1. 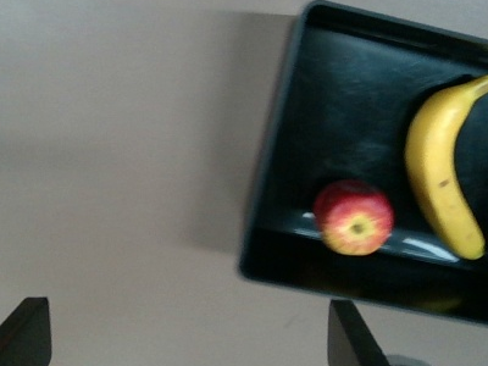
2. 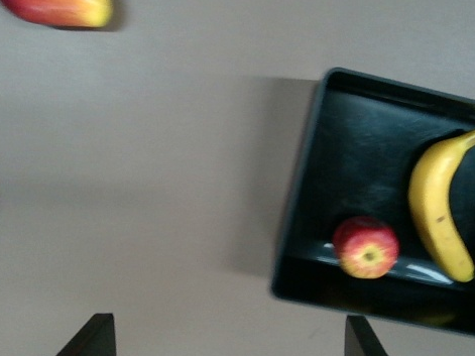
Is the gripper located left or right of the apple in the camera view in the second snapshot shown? Left
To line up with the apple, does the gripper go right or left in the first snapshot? Right
